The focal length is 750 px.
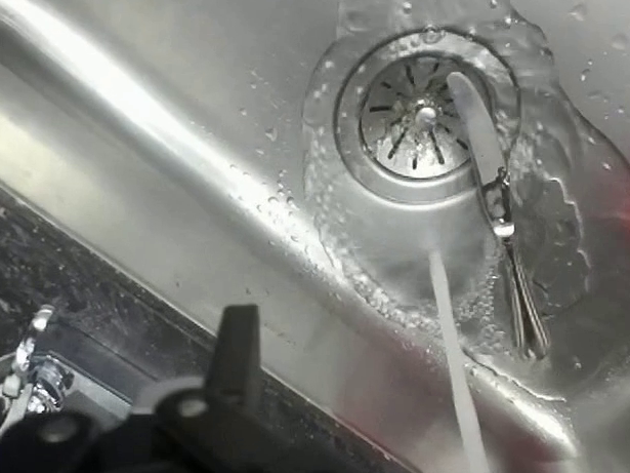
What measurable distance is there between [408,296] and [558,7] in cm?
20.8

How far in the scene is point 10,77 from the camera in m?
0.40

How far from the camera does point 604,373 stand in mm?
554

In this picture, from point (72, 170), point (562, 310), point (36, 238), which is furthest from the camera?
point (562, 310)

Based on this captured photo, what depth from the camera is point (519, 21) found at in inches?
17.00

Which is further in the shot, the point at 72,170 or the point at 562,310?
the point at 562,310

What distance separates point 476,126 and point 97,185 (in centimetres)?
22.9

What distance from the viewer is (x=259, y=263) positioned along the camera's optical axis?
46.5 centimetres

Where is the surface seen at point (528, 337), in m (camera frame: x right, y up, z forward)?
(0.152, -0.072, 0.533)

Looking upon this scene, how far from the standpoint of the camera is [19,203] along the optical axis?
1.109 ft

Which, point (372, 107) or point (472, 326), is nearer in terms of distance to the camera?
point (372, 107)

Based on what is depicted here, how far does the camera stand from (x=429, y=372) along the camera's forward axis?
1.730 ft

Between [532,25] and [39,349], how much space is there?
319mm

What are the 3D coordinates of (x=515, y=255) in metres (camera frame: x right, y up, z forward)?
(0.136, -0.013, 0.507)

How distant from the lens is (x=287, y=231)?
48.7 centimetres

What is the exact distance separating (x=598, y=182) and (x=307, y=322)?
0.21 metres

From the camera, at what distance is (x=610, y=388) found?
1.824 feet

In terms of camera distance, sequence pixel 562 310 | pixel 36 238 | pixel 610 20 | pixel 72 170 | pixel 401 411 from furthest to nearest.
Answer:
pixel 562 310
pixel 401 411
pixel 610 20
pixel 72 170
pixel 36 238

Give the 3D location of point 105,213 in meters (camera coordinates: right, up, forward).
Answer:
(-0.105, 0.011, 0.378)

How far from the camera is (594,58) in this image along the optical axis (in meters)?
0.44

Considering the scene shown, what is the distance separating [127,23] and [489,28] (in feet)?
0.68

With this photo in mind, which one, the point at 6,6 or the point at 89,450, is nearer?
the point at 89,450

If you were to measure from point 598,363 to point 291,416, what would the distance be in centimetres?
27.1
